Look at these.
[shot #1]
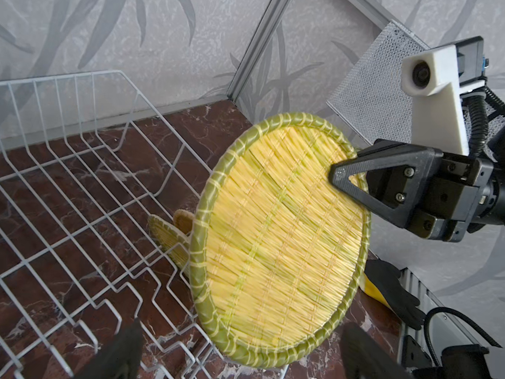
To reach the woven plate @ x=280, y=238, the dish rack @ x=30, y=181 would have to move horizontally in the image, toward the right.
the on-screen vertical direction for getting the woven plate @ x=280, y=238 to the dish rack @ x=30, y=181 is up
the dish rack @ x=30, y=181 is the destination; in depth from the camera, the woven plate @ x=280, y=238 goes farther
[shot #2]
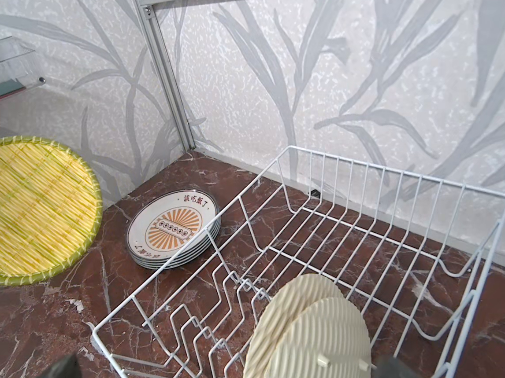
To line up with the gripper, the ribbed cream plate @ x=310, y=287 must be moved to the left in this image.
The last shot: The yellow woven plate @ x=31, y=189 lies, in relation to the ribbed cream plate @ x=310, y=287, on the left side of it in the image.
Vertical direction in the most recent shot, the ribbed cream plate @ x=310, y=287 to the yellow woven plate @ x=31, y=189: up.
